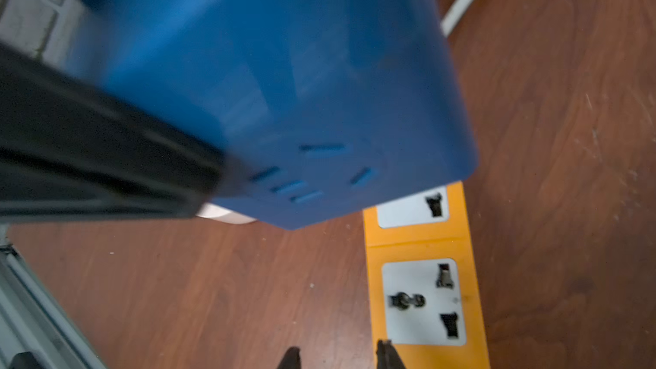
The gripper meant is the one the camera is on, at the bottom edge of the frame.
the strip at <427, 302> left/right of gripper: Right
